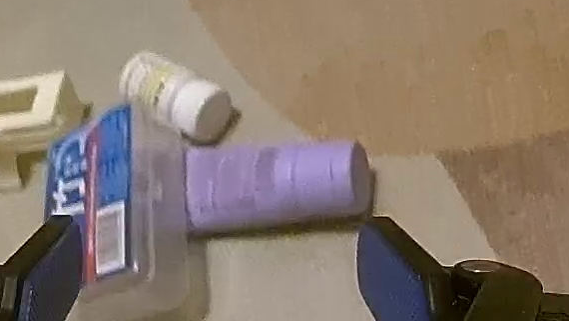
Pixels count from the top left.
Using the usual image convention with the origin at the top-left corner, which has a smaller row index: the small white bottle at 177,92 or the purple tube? the small white bottle
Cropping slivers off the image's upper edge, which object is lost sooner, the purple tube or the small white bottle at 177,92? the small white bottle
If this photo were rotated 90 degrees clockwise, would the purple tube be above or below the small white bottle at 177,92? below
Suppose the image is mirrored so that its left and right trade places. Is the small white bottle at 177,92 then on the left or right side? right
